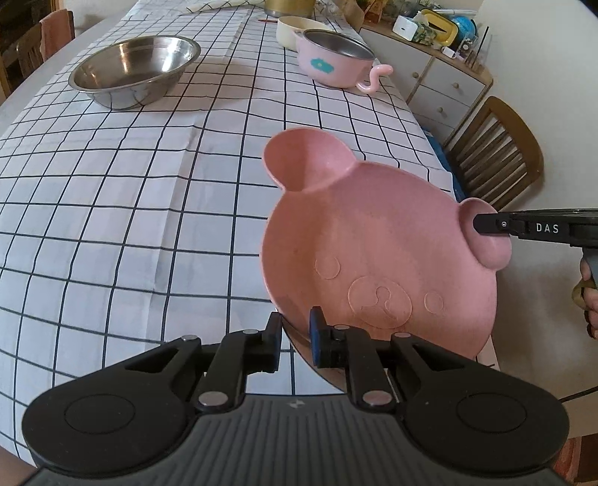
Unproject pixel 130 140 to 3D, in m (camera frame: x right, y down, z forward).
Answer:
(-0.188, -0.125, 0.261)

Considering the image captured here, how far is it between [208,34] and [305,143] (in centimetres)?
47.0

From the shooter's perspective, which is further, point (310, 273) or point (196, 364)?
point (310, 273)

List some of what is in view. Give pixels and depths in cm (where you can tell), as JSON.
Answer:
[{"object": "white checked cloth", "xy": [130, 209], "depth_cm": 22.4}, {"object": "steel bowl", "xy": [136, 71], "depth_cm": 31.6}, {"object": "pink bear-shaped plate", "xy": [378, 239], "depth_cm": 21.9}, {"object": "cream bowl", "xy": [295, 27]}, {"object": "pink handled bowl", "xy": [336, 62], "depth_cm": 34.5}]

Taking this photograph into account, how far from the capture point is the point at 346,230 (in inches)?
8.40

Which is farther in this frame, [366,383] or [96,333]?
[96,333]

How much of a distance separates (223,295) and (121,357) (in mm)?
96

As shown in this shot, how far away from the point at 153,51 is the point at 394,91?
44.0cm

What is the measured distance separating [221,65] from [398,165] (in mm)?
323

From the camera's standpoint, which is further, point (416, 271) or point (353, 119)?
point (353, 119)

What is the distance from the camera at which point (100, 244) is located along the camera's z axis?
7.92 inches

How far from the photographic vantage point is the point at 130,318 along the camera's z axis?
0.595 ft

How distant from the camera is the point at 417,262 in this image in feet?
0.719

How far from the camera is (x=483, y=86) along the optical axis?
0.813m

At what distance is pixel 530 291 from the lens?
26.45 inches

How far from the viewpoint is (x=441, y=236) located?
0.222m

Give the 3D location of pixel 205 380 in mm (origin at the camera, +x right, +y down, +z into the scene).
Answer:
(-24, 34, 64)

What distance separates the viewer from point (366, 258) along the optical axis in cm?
21.3
